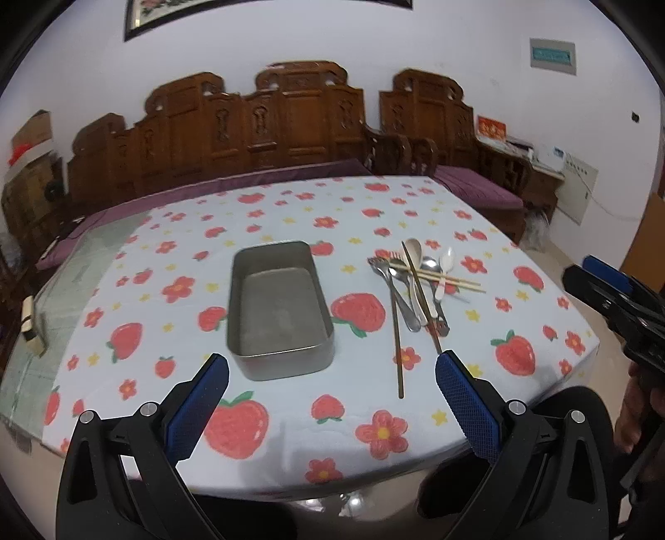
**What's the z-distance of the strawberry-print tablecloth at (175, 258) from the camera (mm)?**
475

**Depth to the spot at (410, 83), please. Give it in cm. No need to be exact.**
117

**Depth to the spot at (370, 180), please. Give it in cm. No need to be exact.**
80

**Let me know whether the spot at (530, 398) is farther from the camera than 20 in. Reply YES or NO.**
NO

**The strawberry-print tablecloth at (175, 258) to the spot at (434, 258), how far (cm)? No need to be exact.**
52

